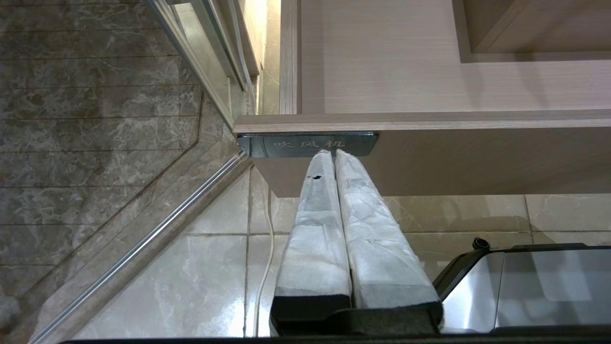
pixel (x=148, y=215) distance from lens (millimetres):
559
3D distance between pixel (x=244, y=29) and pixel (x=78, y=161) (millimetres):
410
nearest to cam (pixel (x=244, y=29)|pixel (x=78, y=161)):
pixel (x=244, y=29)
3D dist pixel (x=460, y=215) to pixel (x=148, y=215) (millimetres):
595
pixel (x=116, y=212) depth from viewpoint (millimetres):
566
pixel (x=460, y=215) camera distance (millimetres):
615
